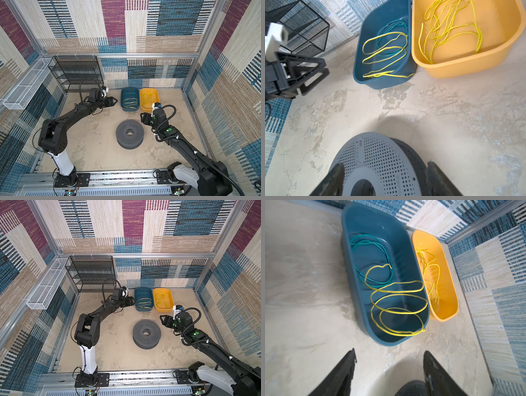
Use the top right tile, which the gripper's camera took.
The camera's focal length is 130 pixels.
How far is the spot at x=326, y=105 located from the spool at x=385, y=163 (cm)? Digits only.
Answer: 35.4
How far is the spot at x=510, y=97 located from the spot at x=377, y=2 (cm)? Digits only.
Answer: 46.3
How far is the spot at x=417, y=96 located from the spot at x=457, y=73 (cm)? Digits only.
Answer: 8.8
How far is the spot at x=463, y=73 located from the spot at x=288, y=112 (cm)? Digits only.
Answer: 75.4
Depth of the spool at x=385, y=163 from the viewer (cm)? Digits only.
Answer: 21.0
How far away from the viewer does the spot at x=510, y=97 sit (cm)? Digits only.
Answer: 22.3
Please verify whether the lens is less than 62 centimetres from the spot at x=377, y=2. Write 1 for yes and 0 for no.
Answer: 1
